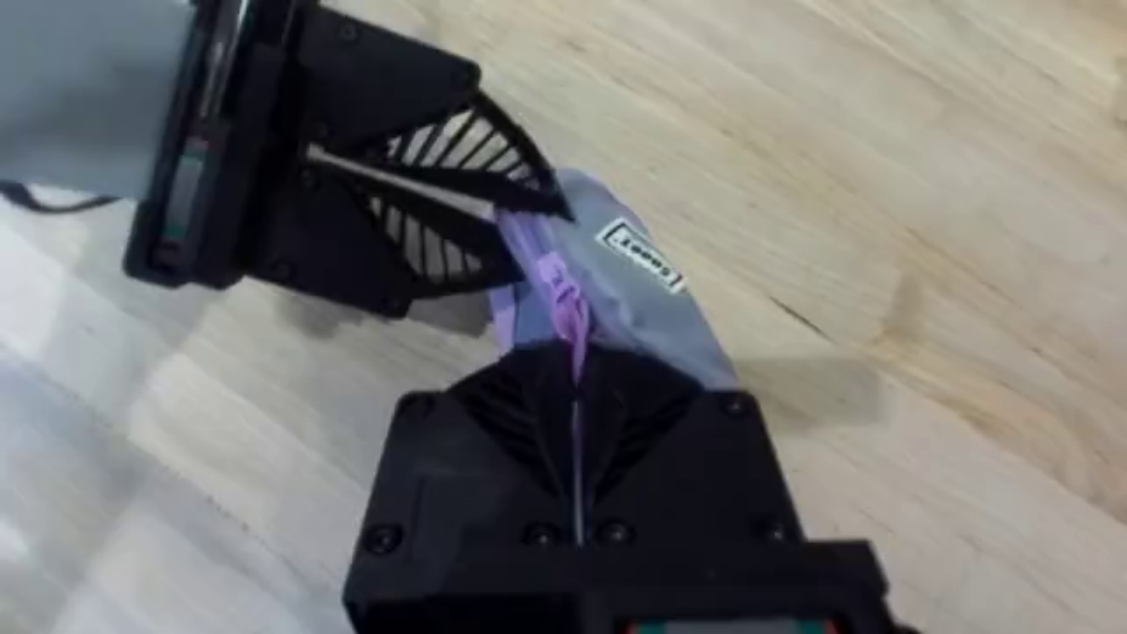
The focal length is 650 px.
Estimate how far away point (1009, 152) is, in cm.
31.5
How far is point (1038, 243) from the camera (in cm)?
30.8
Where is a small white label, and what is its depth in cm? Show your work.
Pixel: (620, 236)
Endpoints: (607, 227), (686, 283)
Span in pixels = √((686 − 607)² + (283 − 227)²) = 97 px
Actual span ≈ 3.8 cm
Distance = focal length × actual span / span in pixels = 650 × 3.8 / 97 = 25.5 cm
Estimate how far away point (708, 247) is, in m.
0.313
